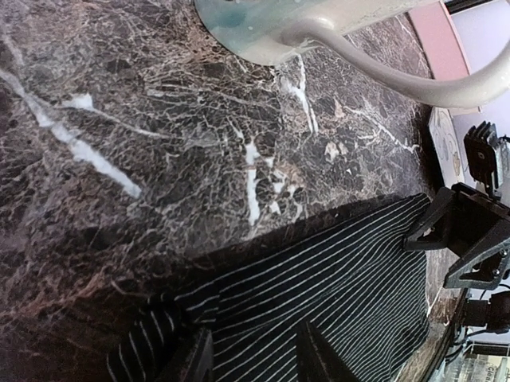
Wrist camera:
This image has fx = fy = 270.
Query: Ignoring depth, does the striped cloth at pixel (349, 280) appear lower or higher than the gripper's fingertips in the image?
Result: higher
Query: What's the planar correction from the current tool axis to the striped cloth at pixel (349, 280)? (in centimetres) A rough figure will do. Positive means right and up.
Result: (6, -3)
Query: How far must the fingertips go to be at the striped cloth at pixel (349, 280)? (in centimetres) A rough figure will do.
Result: 9
